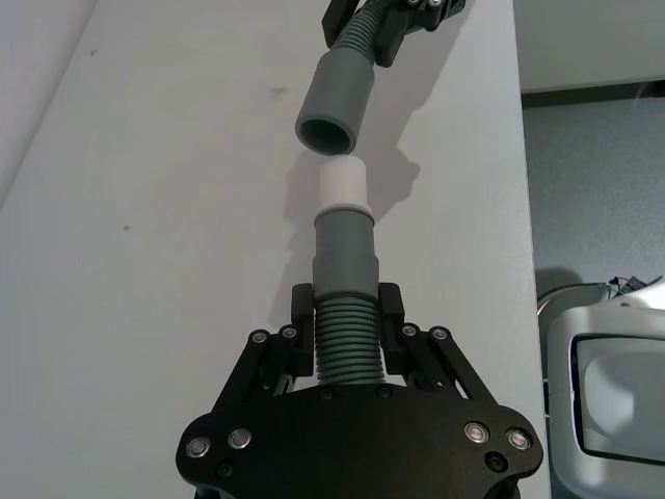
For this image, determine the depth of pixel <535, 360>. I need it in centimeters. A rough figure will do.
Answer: 24cm
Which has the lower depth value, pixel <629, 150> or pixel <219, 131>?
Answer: pixel <219, 131>
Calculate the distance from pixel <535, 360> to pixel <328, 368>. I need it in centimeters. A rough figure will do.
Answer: 15cm
